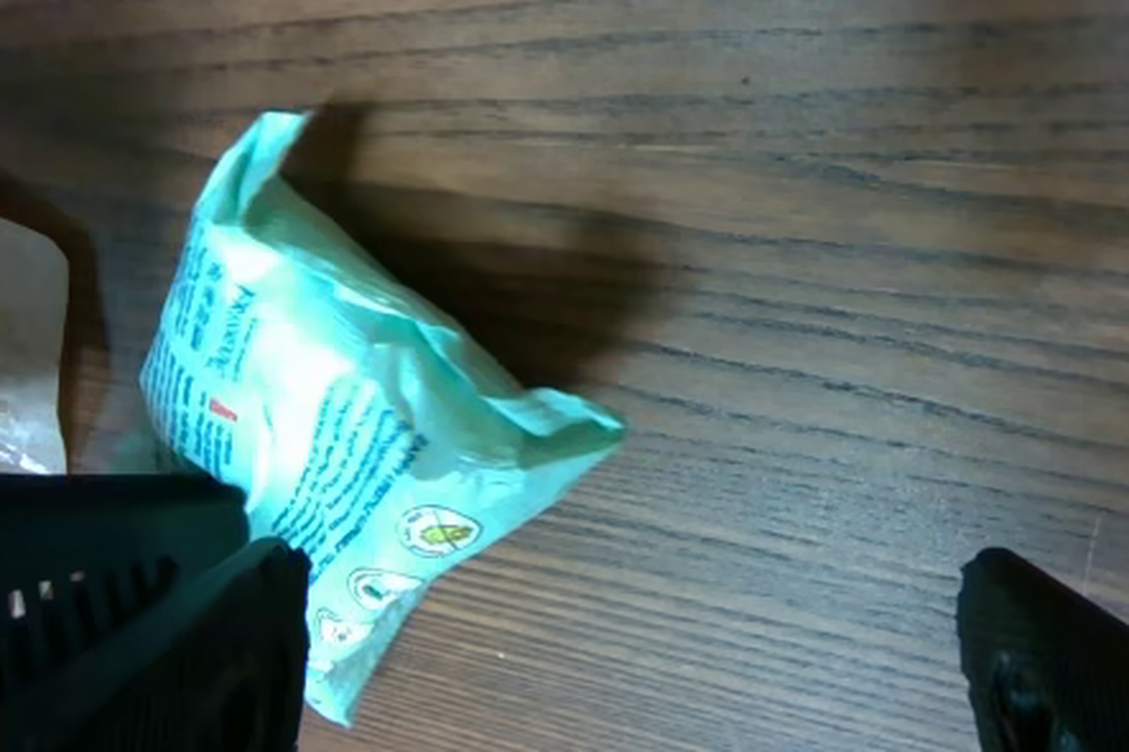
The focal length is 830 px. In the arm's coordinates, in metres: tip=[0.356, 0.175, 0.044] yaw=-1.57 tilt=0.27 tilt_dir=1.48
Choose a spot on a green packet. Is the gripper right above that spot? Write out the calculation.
Green packet: pixel (330, 393)
Where the gripper would land: (734, 379)
Error right in the image ~ -0.057 m
Error up in the image ~ 0.005 m
Image right, in the arm's axes = (cos(yaw), sin(yaw)) = (cos(-1.57), sin(-1.57)) = (0.001, -1.000)
Image up, in the arm's axes = (-sin(yaw), cos(yaw)) = (1.000, 0.001)
Move = error right * image right + error up * image up = -0.057 * (0.001, -1.000) + 0.005 * (1.000, 0.001) = (0.005, 0.057) m
Target = tip + move = (0.356, 0.175) + (0.005, 0.057) = (0.361, 0.232) m
Distance to move = sqrt(0.005**2 + 0.057**2) = 0.057 m
Lined up (within 0.02 m)? 0.057 >= 0.02, so no
